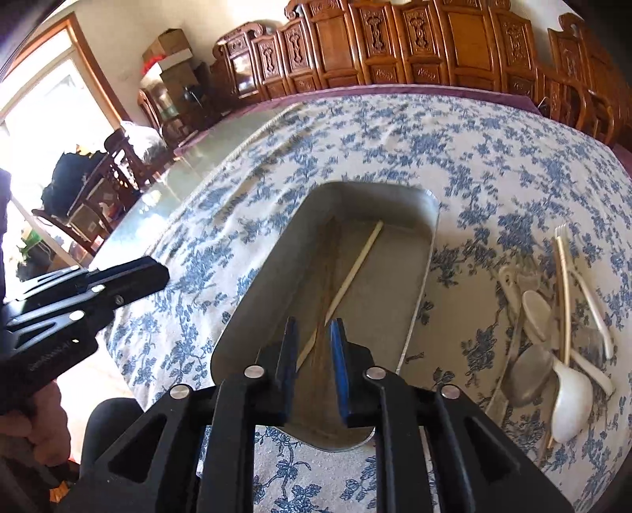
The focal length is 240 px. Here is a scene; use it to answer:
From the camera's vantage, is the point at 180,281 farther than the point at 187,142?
No

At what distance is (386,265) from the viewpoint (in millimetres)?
219

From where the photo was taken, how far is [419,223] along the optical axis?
0.709 ft

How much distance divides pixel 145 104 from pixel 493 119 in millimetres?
2139

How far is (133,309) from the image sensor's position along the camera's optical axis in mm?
305

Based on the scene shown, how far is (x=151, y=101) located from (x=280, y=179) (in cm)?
182.5

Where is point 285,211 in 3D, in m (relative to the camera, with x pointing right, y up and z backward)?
(-0.038, 0.072, -0.314)

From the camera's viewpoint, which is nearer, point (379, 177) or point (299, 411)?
point (299, 411)

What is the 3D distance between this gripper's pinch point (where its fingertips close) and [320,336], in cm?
7.5

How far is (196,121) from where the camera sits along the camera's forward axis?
139.4 centimetres

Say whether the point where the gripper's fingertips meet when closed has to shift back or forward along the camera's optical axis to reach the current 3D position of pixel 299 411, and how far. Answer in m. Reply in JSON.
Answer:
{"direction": "forward", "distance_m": 0.036}

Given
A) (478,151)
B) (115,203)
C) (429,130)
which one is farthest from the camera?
(115,203)

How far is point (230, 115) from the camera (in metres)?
1.391

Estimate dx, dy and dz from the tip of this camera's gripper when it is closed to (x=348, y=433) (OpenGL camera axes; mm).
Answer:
(24, -85, -16)

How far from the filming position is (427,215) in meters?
0.199

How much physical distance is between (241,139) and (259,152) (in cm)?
16.5

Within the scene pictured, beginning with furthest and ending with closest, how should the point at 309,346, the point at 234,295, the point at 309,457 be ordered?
the point at 234,295
the point at 309,346
the point at 309,457

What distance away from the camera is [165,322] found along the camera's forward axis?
26.6cm

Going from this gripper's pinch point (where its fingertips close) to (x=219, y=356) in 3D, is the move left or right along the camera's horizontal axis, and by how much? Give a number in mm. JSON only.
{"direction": "left", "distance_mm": 71}

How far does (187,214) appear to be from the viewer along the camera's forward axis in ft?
1.346

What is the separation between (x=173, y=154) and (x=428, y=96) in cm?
161.4

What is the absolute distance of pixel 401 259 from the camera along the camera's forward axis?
8.55 inches

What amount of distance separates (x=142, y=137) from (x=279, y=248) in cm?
199.5

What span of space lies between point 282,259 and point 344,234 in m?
0.080

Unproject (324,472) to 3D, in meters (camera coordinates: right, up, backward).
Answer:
(0.007, -0.151, -0.131)

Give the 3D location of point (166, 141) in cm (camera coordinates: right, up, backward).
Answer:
(-103.8, 87.4, -130.9)
